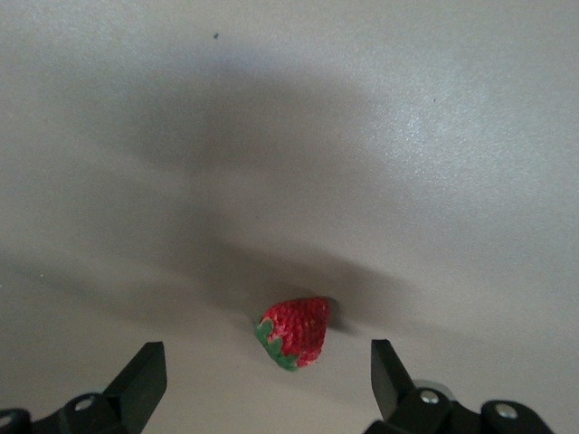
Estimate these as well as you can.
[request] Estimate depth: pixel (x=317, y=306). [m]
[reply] 0.167 m.
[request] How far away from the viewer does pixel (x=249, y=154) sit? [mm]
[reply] 158 mm.
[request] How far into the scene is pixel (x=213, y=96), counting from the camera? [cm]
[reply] 15.2 cm.
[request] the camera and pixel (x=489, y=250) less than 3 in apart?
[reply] No.
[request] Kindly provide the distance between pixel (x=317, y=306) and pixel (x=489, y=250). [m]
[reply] 0.084 m.
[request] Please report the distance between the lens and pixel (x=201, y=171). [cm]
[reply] 16.2 cm.
